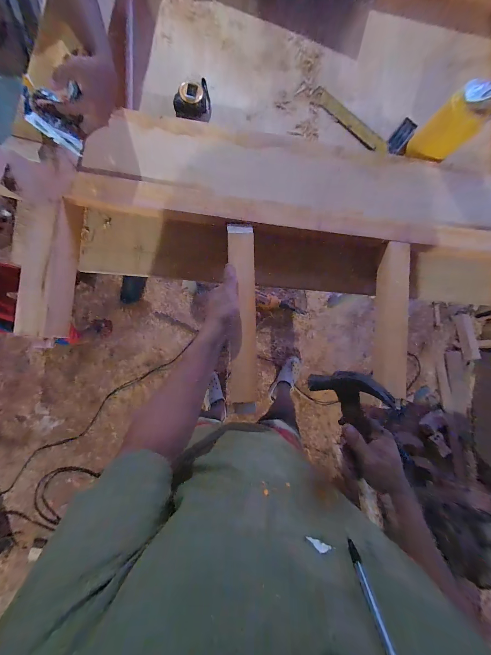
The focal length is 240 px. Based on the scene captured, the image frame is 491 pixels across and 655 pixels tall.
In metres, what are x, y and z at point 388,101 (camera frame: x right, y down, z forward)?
(0.348, -0.549, 0.587)

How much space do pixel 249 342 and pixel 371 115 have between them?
0.631 meters

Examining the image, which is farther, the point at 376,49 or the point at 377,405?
the point at 376,49

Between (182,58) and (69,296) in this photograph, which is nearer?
(69,296)

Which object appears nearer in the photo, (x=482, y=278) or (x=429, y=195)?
(x=429, y=195)

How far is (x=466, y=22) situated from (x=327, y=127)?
55.2 centimetres

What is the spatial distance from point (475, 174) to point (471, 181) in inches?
0.63

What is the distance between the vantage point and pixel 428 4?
660mm

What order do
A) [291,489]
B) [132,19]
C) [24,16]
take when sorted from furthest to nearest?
[132,19], [24,16], [291,489]

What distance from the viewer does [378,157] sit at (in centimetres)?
50.4

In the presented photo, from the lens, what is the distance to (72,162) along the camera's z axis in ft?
1.373

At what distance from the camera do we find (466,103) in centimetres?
45.9

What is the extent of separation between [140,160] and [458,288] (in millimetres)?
762

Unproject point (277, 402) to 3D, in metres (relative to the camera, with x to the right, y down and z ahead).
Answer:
(0.167, 0.390, 1.251)

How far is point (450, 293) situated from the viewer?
0.589m

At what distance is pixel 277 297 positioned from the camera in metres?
1.353

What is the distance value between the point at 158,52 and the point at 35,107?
1.162 ft

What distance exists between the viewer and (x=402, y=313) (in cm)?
49.5

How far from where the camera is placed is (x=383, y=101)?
58.6cm

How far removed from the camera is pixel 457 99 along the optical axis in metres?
0.466

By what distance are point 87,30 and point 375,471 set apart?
32.66 inches

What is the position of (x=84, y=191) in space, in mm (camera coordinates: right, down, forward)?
(-292, -247, 438)

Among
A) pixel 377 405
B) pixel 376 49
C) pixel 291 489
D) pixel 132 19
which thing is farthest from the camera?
pixel 376 49
